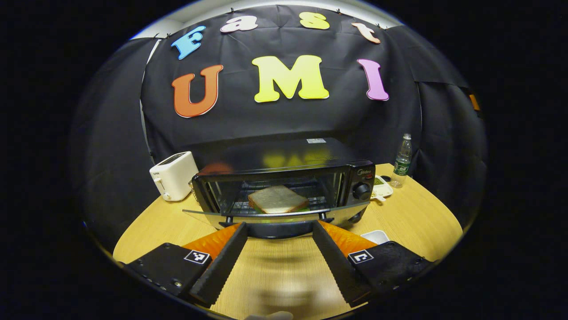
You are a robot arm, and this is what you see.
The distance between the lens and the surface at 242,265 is 204 mm.
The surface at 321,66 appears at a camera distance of 481 mm.
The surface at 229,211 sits 292 mm from the camera.
